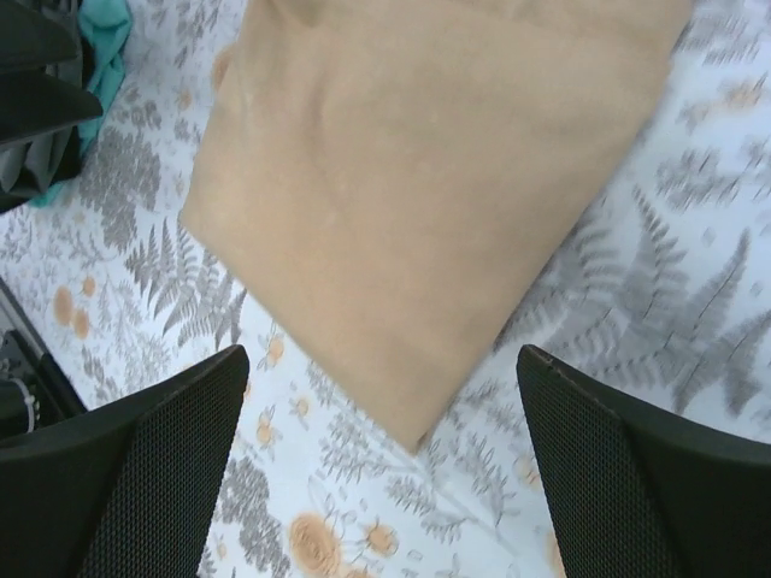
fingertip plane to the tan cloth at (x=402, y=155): 129 mm
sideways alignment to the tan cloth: right: 9 mm
